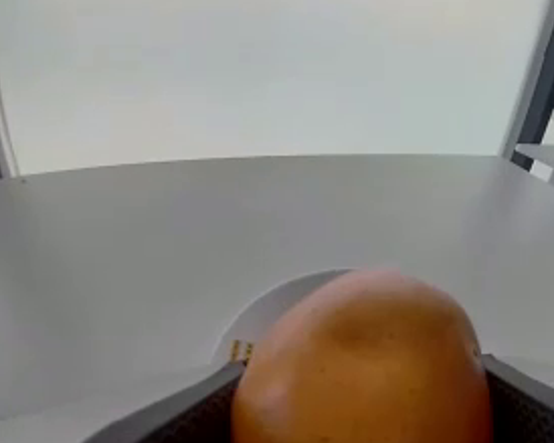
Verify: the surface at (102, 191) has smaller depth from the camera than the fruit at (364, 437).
no

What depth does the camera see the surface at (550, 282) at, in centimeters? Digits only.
20.2

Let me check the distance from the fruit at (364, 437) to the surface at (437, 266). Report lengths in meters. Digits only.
0.214

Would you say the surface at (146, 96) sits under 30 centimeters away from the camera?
no

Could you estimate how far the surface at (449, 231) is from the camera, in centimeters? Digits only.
27.0

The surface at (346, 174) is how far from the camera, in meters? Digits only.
0.368

